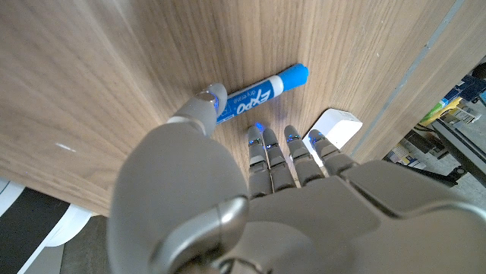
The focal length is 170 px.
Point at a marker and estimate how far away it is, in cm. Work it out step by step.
Pixel: (261, 93)
Edges: (256, 83), (264, 101)
Span in the image = √((264 − 256)² + (101 − 83)²) = 20 px
Physical span ≈ 1.6 cm
Depth = focal length × physical span ÷ span in the image = 170 × 1.6 ÷ 20 = 13.6 cm
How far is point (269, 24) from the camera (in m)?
0.116
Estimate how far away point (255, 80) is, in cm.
14.4
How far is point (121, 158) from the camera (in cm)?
14.3
